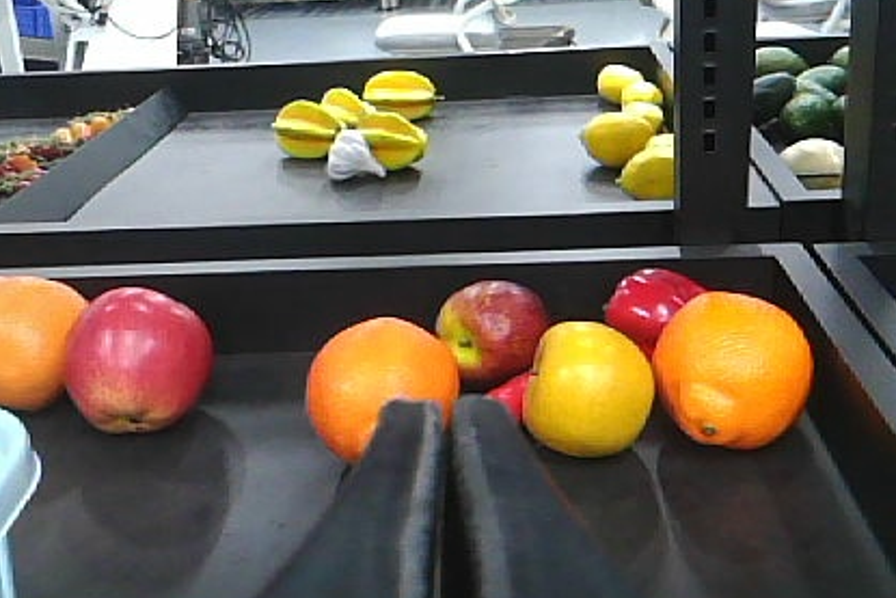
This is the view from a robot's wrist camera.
Quick check: width of the dark red apple at pixel 137,368?
1) 60 mm 2) 93 mm 3) 39 mm
Answer: 2) 93 mm
I'd like to know the width of the orange at pixel 732,357.
1) 52 mm 2) 93 mm
Answer: 2) 93 mm
What's the 3D distance the orange at pixel 732,357 to the dark red apple at pixel 137,368?
1) 369 mm 2) 556 mm
Answer: 1) 369 mm
